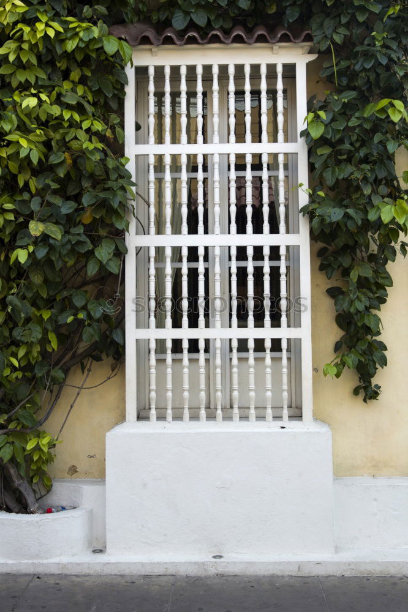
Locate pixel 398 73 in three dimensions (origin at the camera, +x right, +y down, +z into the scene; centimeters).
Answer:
(127, -152, 367)

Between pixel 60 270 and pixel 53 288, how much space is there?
0.19 m

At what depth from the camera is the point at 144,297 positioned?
403cm

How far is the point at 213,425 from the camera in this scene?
3.73 m

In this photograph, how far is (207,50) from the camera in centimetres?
383

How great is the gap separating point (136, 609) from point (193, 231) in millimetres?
2505

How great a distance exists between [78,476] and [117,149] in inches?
93.0

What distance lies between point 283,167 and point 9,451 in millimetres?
2736

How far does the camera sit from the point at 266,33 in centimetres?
372

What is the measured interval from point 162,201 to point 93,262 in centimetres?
81

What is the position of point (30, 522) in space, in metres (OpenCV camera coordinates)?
(-1.10, 1.37, 3.56)

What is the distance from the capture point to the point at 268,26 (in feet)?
13.2

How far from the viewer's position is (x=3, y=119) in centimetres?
349

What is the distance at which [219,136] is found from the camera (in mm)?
3965

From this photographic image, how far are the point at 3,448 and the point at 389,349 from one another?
2.74 m

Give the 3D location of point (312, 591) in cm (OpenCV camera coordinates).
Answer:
(64, 168, 331)

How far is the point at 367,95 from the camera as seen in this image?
12.7 feet

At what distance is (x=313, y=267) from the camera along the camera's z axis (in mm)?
4098
